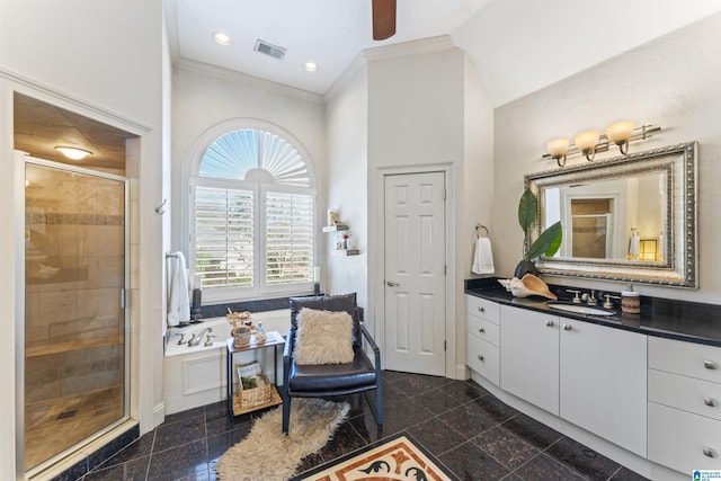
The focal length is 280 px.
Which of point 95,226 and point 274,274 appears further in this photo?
point 274,274

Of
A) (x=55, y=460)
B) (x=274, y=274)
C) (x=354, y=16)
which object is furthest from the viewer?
(x=274, y=274)

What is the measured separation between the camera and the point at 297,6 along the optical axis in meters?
2.40

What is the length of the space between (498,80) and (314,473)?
3.53 meters

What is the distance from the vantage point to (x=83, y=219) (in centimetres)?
210

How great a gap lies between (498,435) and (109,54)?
3.62 metres

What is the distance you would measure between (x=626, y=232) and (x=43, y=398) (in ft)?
14.1

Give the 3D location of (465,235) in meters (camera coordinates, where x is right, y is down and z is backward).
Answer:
(1.04, -0.04, -2.81)

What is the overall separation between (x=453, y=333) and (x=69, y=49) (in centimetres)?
345

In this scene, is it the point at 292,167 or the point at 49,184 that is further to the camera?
the point at 292,167

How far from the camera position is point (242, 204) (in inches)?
136

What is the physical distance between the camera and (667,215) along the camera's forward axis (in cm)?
193

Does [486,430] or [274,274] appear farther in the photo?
[274,274]

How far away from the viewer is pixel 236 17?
2539 millimetres

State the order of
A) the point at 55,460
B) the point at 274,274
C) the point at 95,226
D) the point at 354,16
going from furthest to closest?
the point at 274,274 → the point at 354,16 → the point at 95,226 → the point at 55,460

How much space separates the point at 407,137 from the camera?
9.63 ft

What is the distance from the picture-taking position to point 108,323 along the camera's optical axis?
213 centimetres

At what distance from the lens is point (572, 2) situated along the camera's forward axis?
2098 millimetres

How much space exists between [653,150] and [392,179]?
1981mm

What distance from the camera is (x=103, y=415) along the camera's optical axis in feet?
6.57

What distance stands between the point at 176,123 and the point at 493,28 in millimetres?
3301

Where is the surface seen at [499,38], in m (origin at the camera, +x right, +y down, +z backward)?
(1.23, -1.78, -2.51)

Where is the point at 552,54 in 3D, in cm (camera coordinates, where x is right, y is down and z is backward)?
(162, -156, -240)
